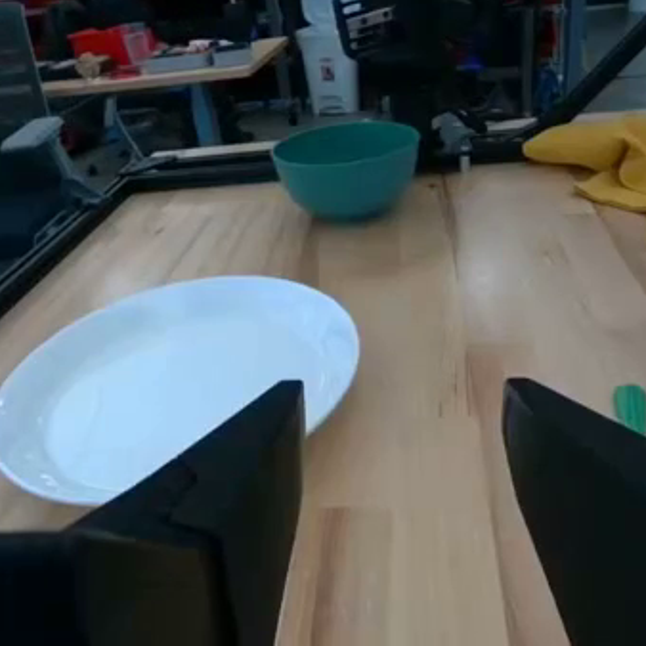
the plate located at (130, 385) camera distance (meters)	0.415
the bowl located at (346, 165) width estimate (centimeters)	13.2
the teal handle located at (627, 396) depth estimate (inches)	14.0
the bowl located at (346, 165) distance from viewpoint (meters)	0.580
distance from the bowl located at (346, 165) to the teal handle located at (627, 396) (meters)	0.334
